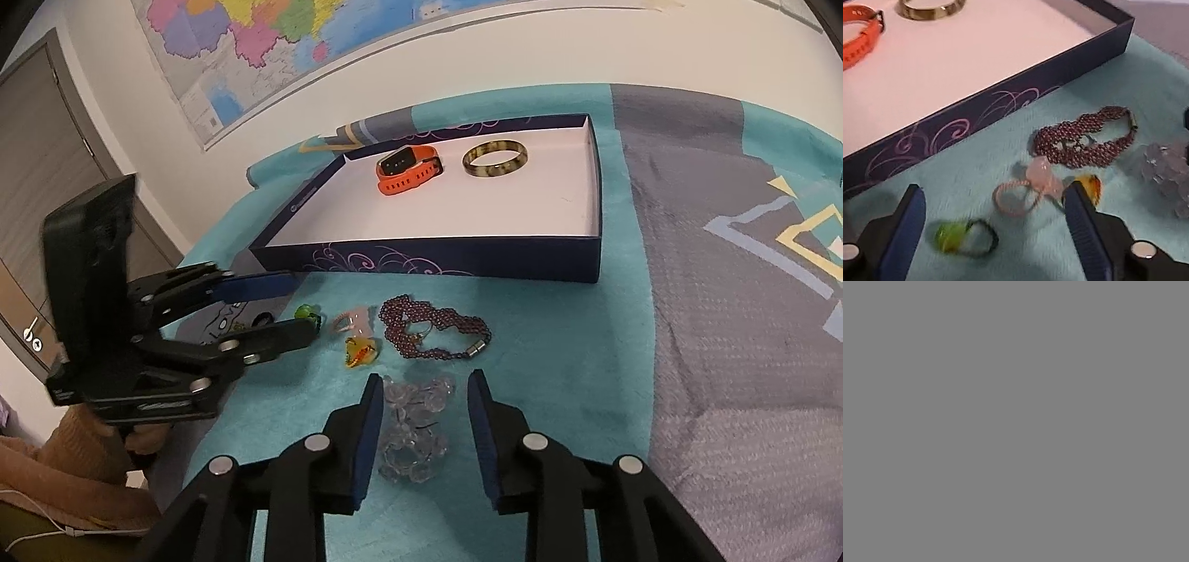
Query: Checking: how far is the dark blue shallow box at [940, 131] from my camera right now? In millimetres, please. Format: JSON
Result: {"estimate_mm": 156}
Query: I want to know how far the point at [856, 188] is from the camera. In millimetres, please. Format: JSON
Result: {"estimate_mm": 143}
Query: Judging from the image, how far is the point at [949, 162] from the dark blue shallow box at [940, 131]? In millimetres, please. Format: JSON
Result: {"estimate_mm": 20}
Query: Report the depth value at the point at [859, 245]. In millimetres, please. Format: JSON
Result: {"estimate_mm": 80}
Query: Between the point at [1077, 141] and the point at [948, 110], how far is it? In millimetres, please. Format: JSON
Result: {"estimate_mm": 75}
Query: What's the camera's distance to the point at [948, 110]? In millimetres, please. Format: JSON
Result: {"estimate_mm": 149}
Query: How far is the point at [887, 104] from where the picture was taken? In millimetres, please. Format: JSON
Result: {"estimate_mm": 186}
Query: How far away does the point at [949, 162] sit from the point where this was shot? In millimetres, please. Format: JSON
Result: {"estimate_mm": 166}
